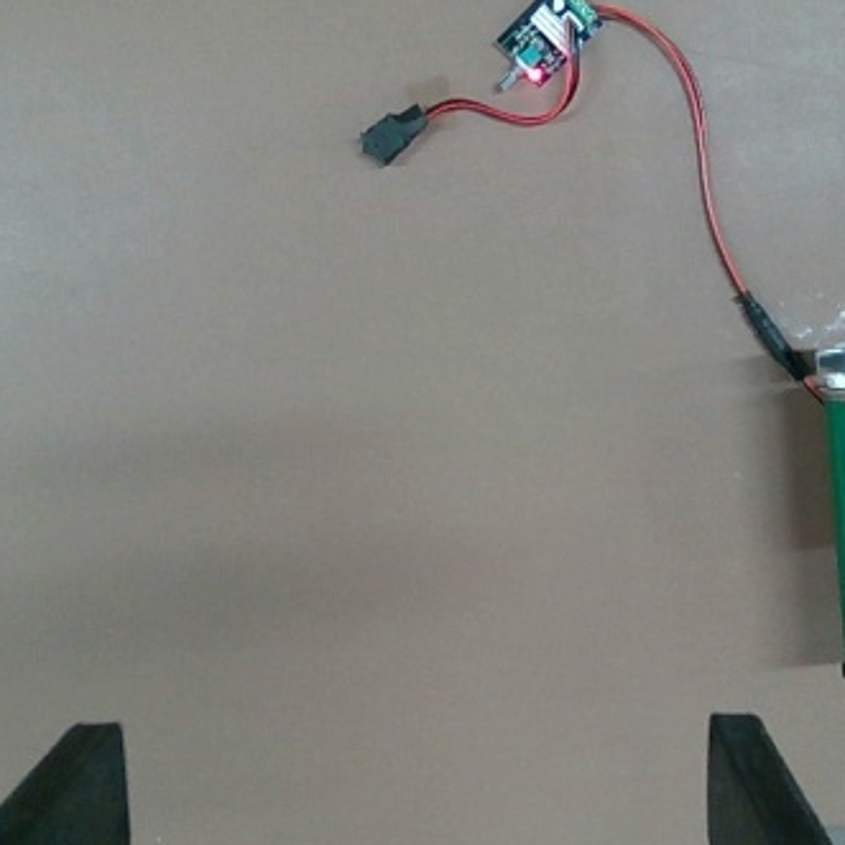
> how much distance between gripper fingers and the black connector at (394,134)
43.1 centimetres
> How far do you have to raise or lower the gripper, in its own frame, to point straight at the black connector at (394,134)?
up 15.8 centimetres
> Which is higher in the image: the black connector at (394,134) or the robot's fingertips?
the black connector at (394,134)
